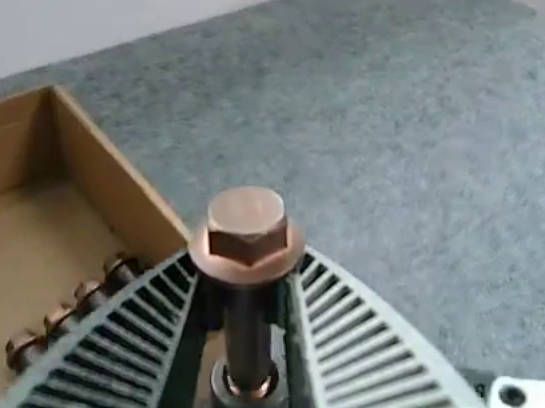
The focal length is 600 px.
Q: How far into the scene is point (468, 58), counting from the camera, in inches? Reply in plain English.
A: Relative to the camera, point (468, 58) sits at a depth of 20.3 inches.
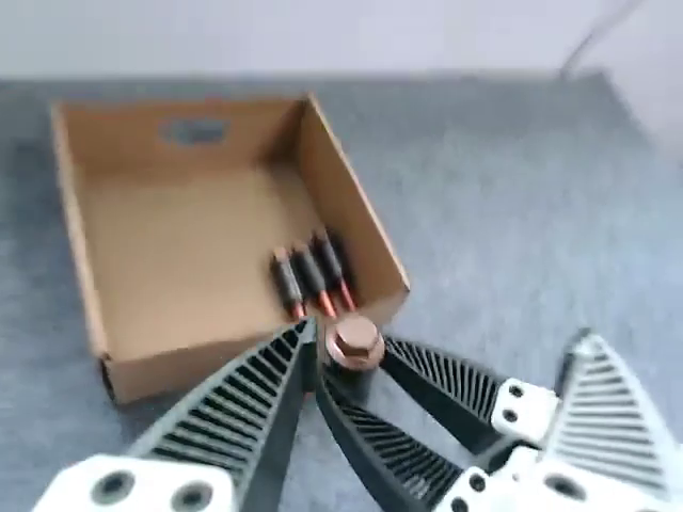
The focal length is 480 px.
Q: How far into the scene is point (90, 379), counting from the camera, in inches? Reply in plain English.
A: Relative to the camera, point (90, 379) sits at a depth of 11.6 inches.
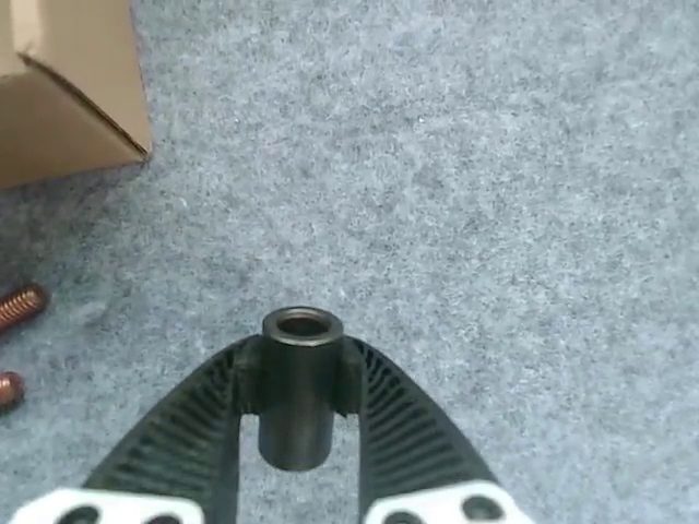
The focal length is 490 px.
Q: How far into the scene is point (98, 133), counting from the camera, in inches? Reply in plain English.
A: Relative to the camera, point (98, 133) sits at a depth of 5.4 inches.
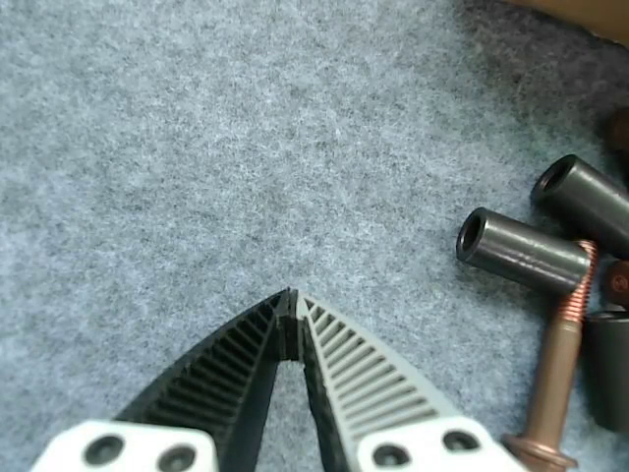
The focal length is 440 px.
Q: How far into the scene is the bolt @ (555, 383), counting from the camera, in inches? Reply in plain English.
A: Relative to the camera, the bolt @ (555, 383) sits at a depth of 5.3 inches.
